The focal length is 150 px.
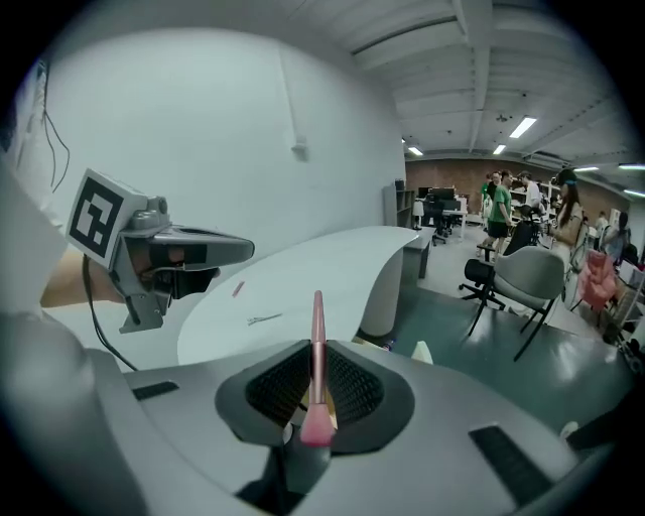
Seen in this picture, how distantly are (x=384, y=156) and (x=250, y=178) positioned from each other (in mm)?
1504

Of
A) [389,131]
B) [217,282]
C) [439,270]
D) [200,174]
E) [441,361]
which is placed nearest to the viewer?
[200,174]

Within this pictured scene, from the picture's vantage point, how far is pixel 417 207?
5.974ft

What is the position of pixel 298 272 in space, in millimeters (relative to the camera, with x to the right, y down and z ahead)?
(-76, 29, 554)

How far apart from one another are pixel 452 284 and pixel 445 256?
1.019 meters

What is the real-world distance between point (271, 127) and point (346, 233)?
746 millimetres

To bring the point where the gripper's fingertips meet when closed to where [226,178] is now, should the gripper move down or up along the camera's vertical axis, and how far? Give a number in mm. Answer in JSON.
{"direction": "up", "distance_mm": 427}

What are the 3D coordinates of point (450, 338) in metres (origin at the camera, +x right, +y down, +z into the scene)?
(0.993, 0.554, 0.877)

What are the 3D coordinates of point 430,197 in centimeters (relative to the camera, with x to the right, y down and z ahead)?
(238.6, -145.6, 269.7)

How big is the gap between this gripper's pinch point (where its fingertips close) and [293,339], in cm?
21.3

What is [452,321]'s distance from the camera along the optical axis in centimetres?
99.8

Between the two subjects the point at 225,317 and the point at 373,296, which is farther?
the point at 373,296

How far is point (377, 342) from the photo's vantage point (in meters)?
1.031

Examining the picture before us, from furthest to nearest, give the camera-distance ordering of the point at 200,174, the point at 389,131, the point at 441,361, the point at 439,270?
the point at 439,270
the point at 389,131
the point at 441,361
the point at 200,174

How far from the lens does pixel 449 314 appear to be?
1.068 m

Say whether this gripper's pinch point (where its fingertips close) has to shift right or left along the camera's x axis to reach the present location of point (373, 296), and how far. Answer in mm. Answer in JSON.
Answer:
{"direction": "right", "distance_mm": 347}

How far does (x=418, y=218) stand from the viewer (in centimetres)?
193.7

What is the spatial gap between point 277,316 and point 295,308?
49 mm

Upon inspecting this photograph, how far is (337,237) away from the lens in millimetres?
900

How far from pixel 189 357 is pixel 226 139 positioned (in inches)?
31.80

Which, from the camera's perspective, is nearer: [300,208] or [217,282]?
[217,282]

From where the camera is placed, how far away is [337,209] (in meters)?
1.061

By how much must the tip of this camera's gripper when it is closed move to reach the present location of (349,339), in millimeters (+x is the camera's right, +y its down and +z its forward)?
(63, 88, 164)

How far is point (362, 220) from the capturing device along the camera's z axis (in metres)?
1.305

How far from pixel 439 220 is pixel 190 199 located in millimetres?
3973

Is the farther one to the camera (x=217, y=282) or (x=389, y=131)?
(x=389, y=131)

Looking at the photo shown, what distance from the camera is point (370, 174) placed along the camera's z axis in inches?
49.74
